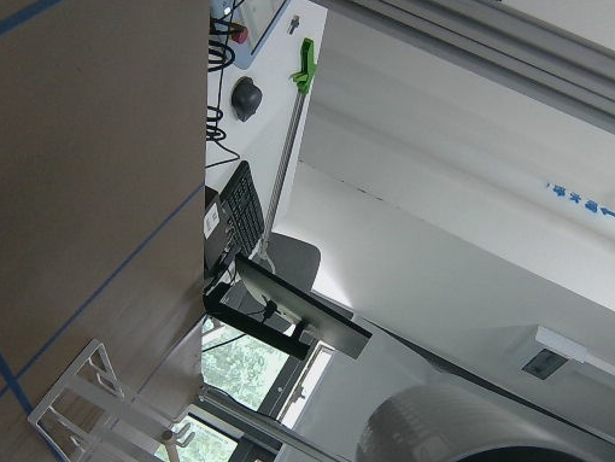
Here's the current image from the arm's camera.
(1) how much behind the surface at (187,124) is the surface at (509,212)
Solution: 1.77 metres.
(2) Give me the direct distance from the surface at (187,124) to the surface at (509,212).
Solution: 2.08 metres.
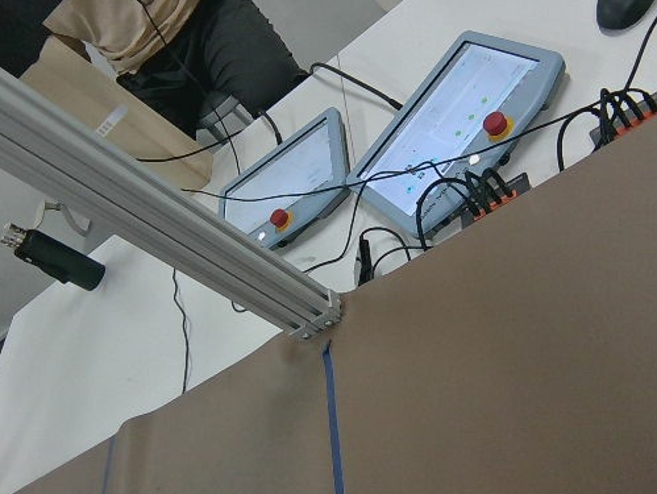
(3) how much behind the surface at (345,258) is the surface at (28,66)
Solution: 0.23 metres.
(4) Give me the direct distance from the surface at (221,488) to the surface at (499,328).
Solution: 0.36 metres.
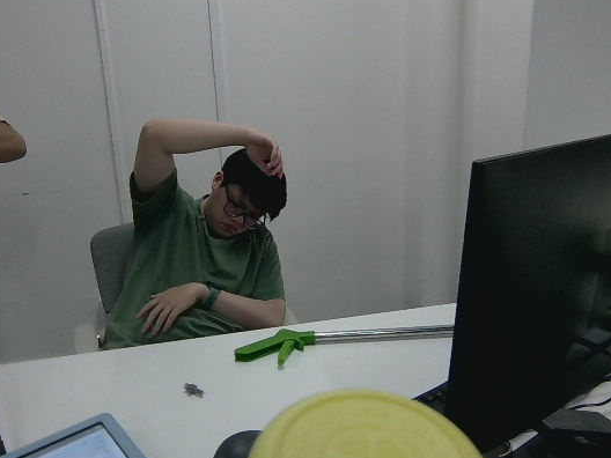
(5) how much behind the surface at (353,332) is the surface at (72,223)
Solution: 1.10 metres.
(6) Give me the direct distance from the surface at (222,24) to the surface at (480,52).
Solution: 0.99 metres.
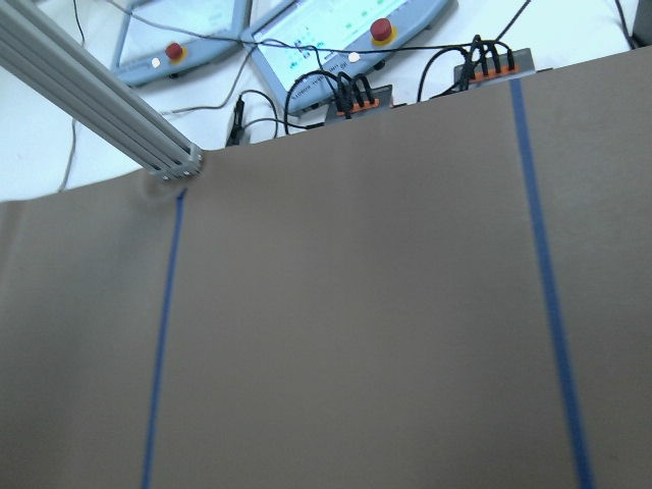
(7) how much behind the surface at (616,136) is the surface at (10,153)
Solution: 0.59 metres.
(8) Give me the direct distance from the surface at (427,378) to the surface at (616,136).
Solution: 0.27 metres.
